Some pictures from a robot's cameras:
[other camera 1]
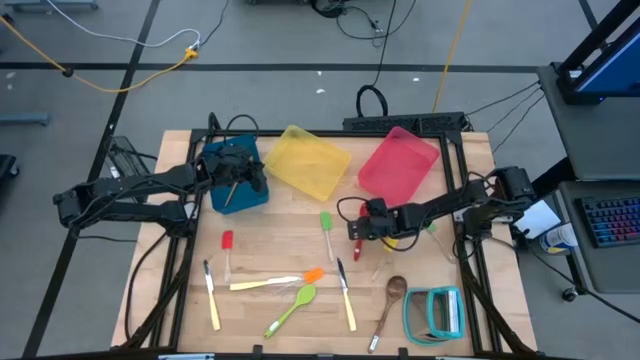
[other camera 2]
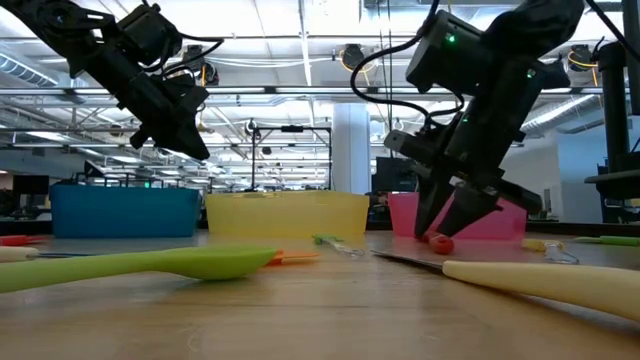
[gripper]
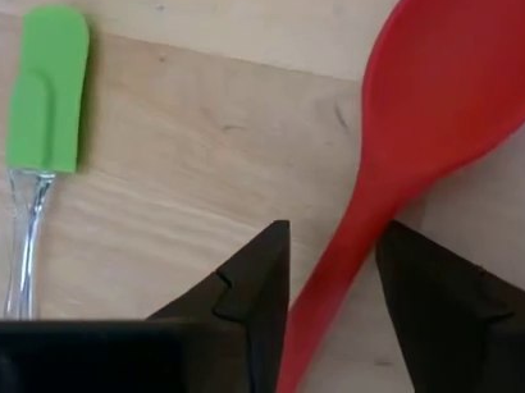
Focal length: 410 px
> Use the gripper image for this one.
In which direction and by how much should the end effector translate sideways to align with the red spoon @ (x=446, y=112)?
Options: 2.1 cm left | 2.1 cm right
2.1 cm right
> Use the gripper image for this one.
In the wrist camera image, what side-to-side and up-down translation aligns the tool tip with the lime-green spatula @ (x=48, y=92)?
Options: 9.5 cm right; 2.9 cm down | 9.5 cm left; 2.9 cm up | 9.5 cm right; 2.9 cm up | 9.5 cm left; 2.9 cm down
9.5 cm left; 2.9 cm up
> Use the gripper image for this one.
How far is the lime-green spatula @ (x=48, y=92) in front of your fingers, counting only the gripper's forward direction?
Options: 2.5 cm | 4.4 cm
4.4 cm
